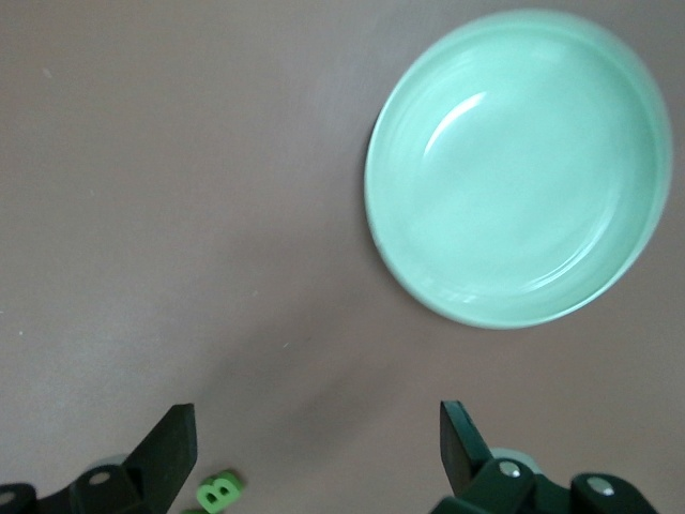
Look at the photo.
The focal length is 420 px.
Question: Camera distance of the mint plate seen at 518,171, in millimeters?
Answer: 292mm

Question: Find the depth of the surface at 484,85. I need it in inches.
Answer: 11.0in

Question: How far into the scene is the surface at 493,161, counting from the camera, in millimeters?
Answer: 291mm

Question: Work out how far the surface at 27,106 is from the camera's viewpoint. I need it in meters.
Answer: 0.276m

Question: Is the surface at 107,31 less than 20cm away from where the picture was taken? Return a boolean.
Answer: False

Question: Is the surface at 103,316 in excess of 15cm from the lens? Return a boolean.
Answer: True

